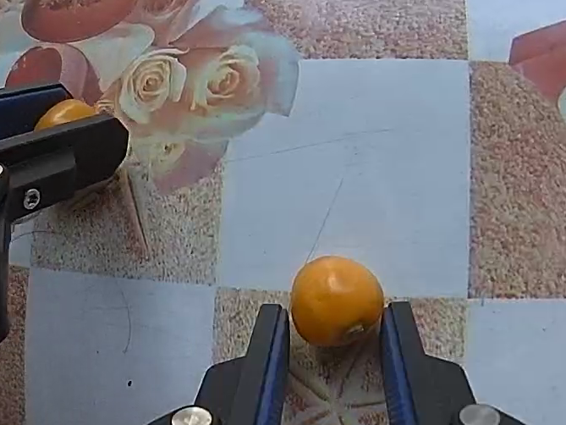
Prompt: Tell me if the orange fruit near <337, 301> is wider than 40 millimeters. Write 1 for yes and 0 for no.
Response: 0

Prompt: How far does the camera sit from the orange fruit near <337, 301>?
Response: Roughly 113 millimeters.

